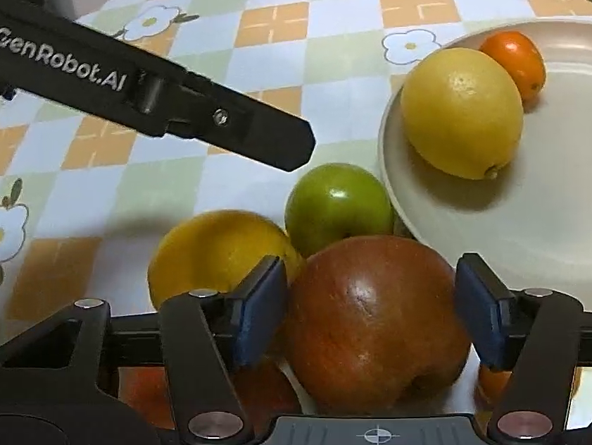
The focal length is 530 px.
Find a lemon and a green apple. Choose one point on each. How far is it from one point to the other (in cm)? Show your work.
Lemon: pixel (461, 111), depth ≈ 22.1 cm
Green apple: pixel (338, 205), depth ≈ 20.2 cm
Difference in the image plane ≈ 6.3 cm
Depth difference = 22.1 - 20.2 = 1.9 cm
Distance = sqrt(difference in the image plane^2 + depth difference^2) = sqrt(6.3^2 + 1.9^2) = 6.6 cm
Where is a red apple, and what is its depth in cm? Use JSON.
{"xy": [375, 325], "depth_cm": 14.2}
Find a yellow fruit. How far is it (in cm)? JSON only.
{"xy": [217, 254], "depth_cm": 17.8}
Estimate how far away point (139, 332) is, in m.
0.085
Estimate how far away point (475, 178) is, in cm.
23.3
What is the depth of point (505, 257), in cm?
21.7
